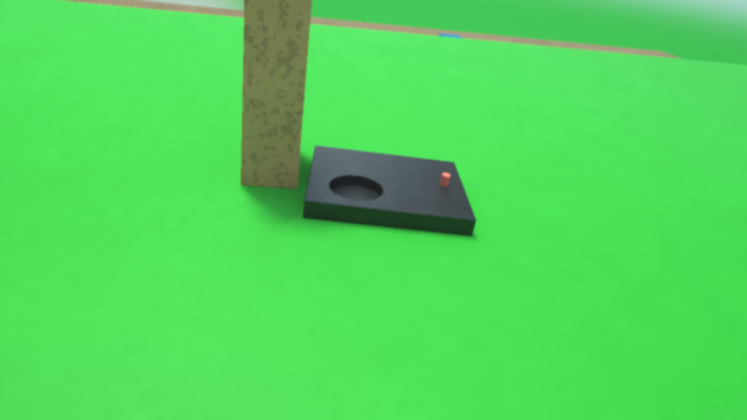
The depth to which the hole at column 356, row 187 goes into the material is 0.6 cm.
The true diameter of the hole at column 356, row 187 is 3.1 cm.
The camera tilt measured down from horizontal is 29°.
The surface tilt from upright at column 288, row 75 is 0°.
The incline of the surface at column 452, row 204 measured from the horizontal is 0°.
